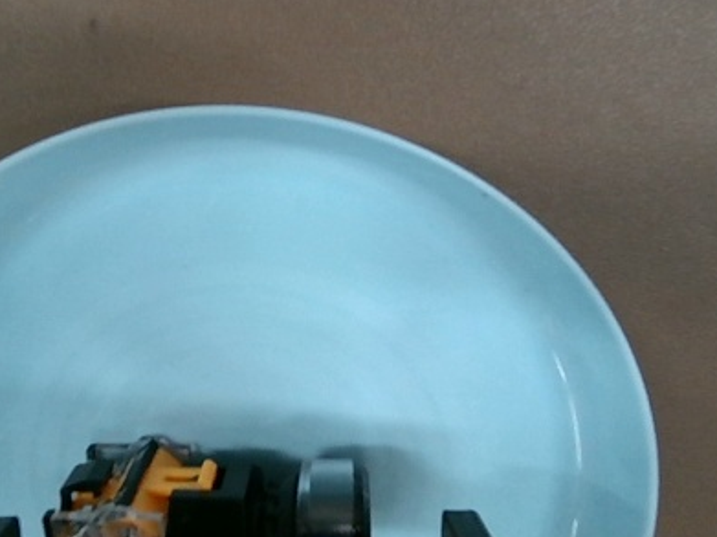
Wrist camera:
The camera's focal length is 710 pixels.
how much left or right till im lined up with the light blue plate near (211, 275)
left by 0.005 metres
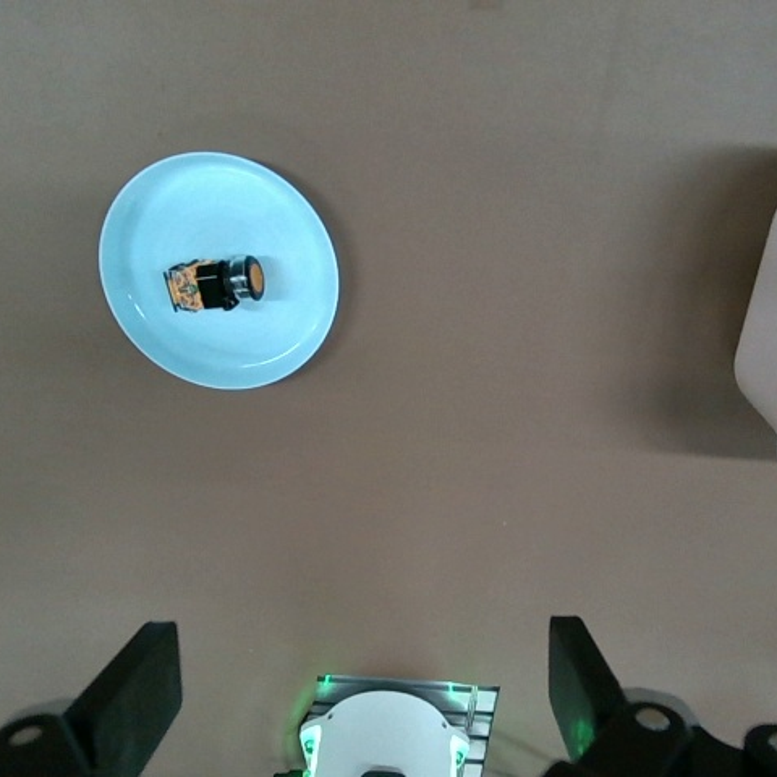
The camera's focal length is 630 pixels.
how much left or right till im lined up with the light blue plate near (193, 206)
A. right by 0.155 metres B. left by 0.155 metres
B. left by 0.155 metres
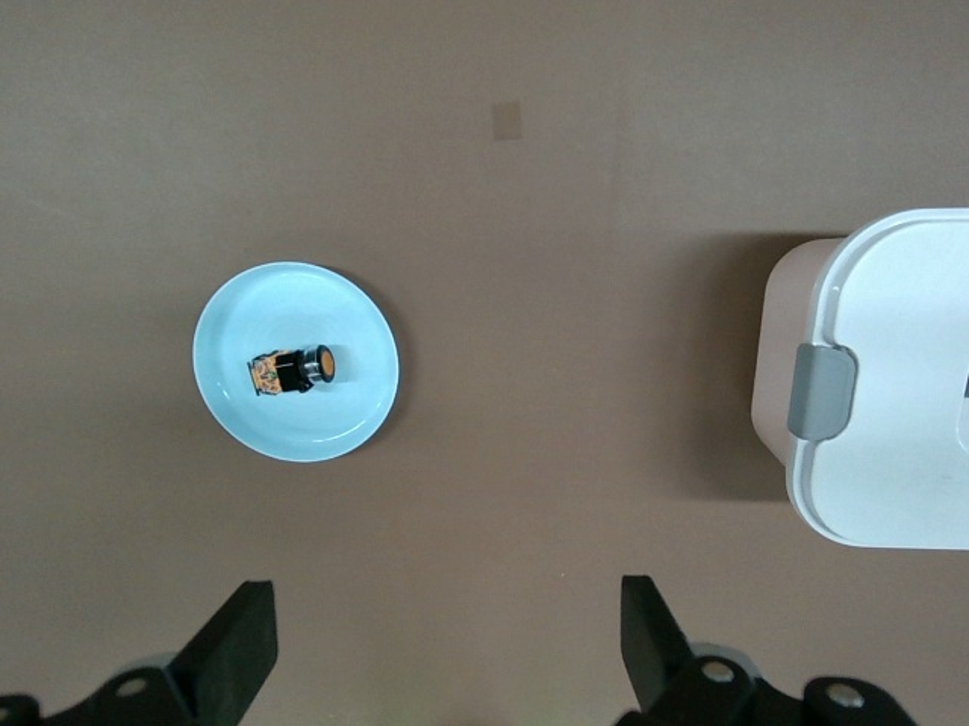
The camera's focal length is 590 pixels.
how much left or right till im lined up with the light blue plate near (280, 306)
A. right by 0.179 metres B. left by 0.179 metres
B. left by 0.179 metres
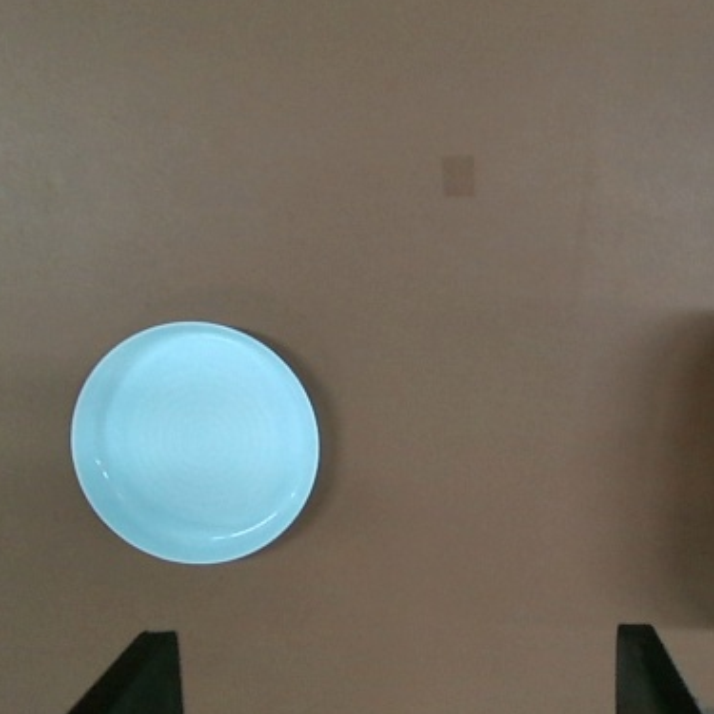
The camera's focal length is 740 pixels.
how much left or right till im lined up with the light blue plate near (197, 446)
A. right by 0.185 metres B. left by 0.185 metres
B. left by 0.185 metres
